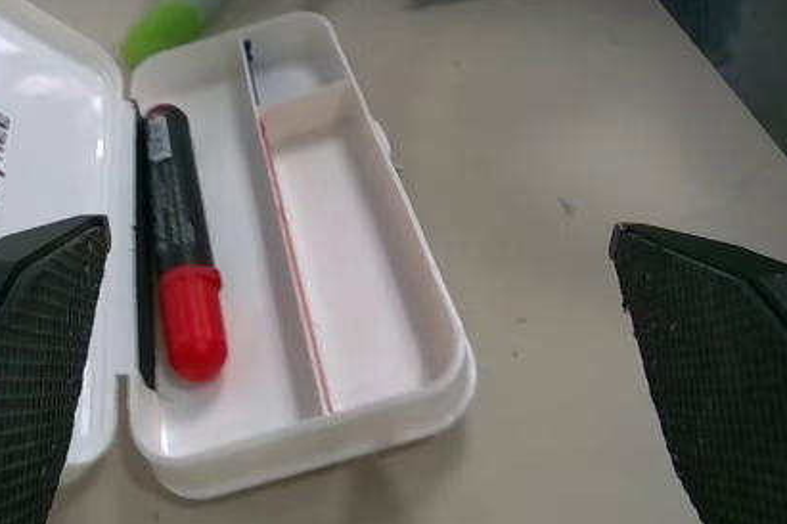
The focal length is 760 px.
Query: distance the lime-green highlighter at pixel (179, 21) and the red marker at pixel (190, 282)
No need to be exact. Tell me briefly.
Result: Somewhere around 7 inches.
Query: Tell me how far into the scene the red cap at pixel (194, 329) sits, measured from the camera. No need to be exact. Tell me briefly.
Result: It's roughly 9 inches from the lens.
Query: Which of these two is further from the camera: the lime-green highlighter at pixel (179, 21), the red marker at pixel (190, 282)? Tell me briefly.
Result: I'd go with the lime-green highlighter.
